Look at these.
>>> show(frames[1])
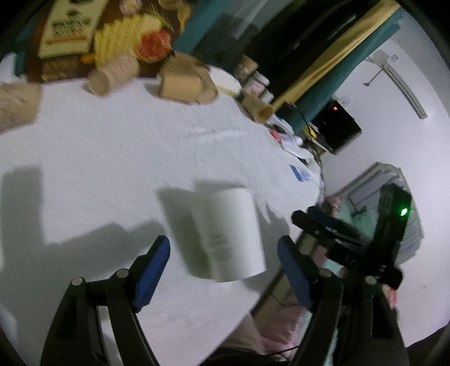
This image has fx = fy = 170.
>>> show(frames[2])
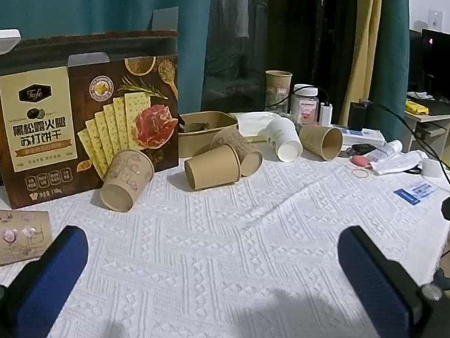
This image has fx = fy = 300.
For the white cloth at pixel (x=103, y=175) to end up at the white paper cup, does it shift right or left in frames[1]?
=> Right
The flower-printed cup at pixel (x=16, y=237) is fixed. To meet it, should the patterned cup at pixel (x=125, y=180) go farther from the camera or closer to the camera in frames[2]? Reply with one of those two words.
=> Closer
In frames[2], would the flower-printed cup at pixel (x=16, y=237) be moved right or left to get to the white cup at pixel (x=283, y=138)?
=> Right
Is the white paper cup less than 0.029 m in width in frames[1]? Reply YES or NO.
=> NO
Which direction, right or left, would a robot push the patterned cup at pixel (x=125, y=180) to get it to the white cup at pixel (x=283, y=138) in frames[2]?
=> Right
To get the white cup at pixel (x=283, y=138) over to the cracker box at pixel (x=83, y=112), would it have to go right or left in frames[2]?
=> Left
